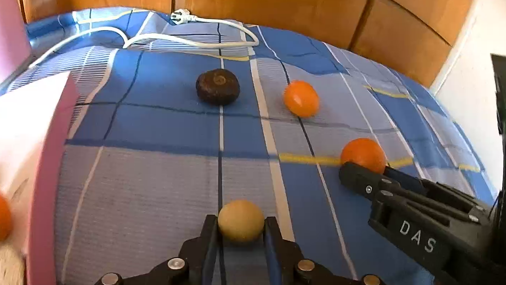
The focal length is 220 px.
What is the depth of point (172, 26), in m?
0.32
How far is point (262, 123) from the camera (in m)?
0.19
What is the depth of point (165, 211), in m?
0.13
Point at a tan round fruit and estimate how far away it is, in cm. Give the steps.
Position in the image: (240, 219)
Edges: (218, 217), (263, 224)
Apparent span = √((263 − 218)² + (224 − 217)²) = 46 px
True span ≈ 2.4 cm
Distance from the camera = focal length × true span / apparent span = 220 × 2.4 / 46 = 11.5 cm
